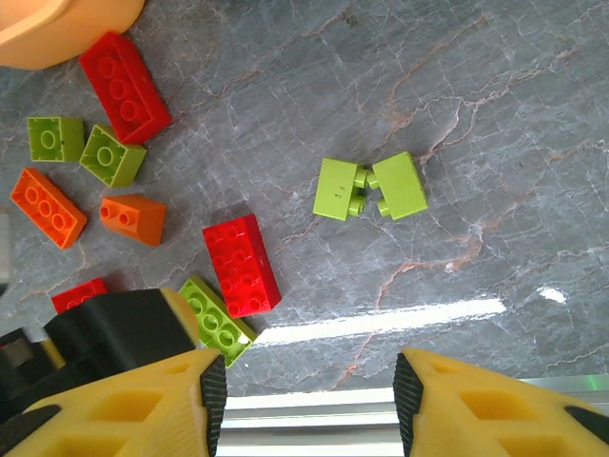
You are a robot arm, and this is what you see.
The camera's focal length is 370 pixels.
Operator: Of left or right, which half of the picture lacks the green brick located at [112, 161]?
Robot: right
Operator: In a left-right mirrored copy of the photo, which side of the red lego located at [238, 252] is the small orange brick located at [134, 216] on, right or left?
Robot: right
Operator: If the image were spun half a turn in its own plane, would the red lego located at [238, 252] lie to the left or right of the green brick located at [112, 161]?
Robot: left
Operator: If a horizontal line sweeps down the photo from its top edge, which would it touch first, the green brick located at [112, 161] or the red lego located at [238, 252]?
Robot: the green brick
